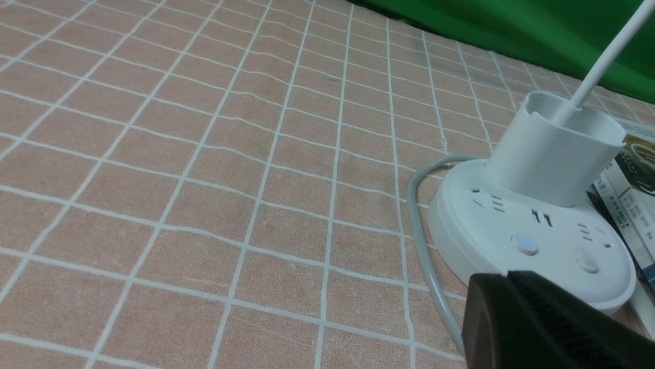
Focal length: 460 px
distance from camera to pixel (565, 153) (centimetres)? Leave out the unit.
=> 30.9
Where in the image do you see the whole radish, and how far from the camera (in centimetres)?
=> Not found.
